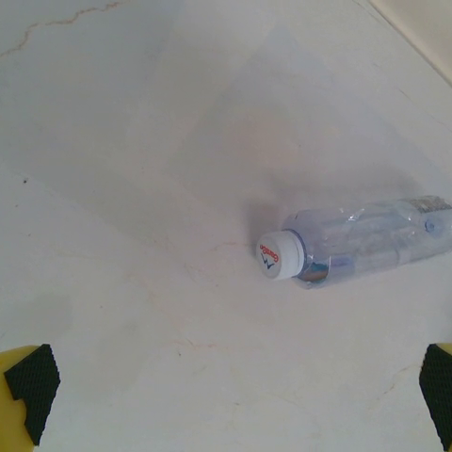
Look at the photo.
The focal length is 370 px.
With x right, y down, z forward as the camera axes, give the position of the white bottle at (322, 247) relative to the gripper's fingertips in cm.
=> (5.8, -2.1, 14.6)
